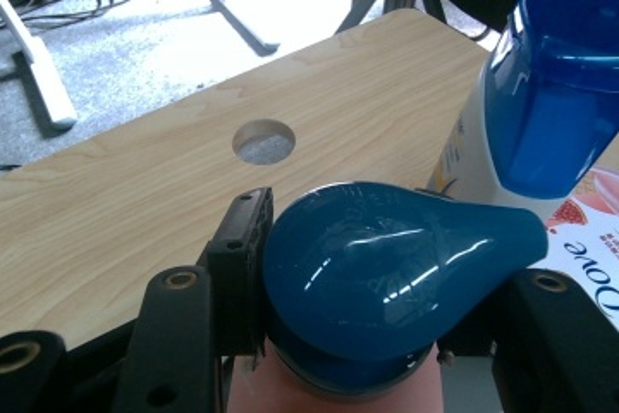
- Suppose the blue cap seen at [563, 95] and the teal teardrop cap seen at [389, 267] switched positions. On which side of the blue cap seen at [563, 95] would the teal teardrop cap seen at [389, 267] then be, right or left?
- right
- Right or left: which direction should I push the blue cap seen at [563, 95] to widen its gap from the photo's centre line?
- right
